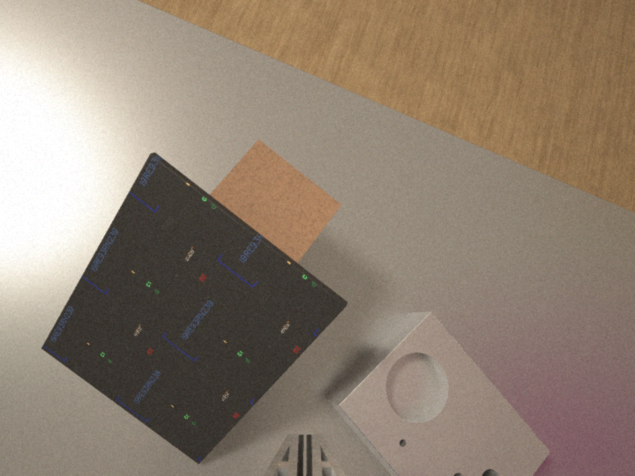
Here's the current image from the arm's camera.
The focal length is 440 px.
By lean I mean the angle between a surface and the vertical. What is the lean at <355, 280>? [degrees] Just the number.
90
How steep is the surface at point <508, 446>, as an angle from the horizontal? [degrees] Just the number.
0
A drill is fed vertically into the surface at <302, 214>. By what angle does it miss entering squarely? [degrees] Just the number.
0
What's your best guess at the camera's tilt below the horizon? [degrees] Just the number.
73
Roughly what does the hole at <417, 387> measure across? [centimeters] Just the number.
4
